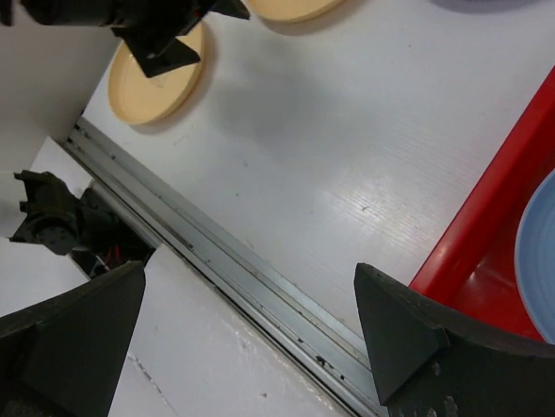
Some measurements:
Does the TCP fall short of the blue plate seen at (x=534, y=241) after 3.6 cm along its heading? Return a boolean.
True
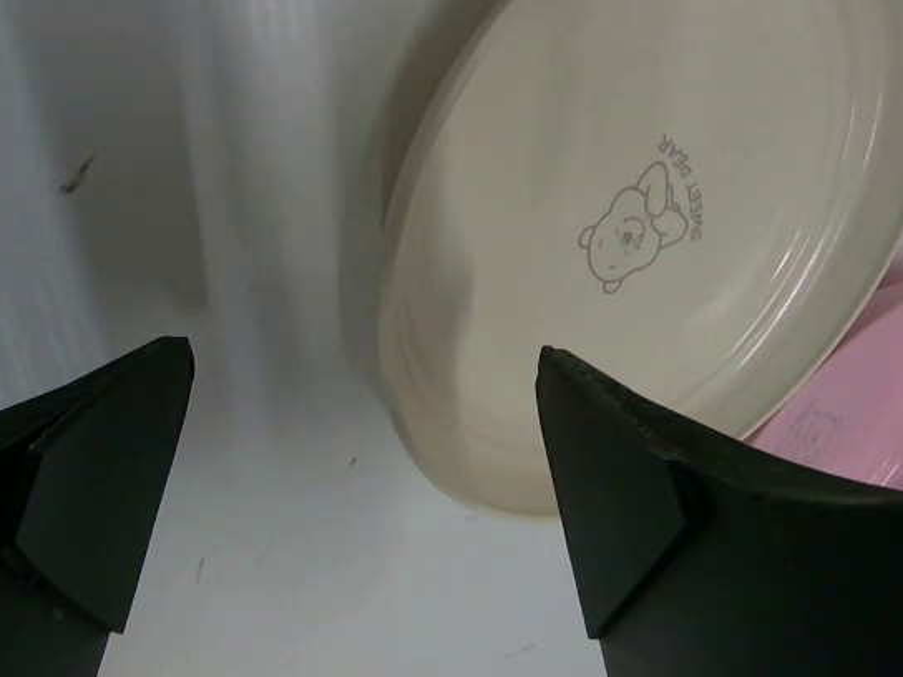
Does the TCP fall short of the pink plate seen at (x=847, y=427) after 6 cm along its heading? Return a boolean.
True
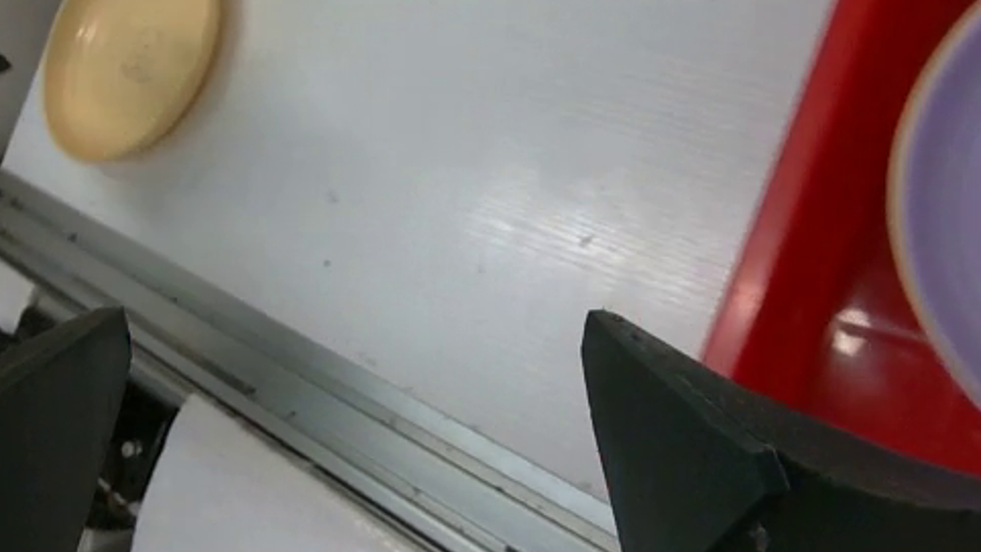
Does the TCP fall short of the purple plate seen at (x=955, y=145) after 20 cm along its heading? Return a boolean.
False
